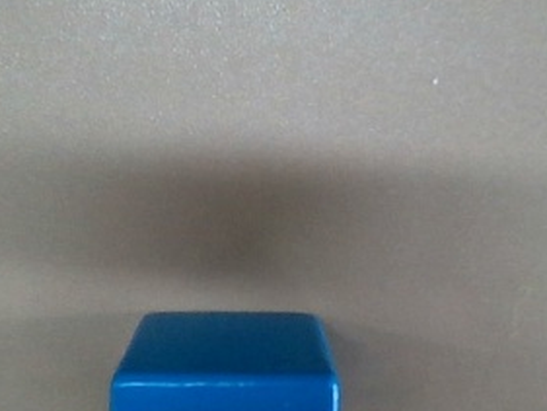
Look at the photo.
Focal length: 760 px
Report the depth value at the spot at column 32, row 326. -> Roughly 8.0 in
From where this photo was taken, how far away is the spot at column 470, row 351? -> Roughly 8.2 in
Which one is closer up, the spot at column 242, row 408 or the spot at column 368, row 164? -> The spot at column 242, row 408
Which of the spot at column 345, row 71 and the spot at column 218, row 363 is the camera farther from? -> The spot at column 345, row 71
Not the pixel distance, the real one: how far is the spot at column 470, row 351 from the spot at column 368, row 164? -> Roughly 2.4 in
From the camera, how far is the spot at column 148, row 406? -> Roughly 6.3 in
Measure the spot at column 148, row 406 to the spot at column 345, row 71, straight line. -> Roughly 3.8 in
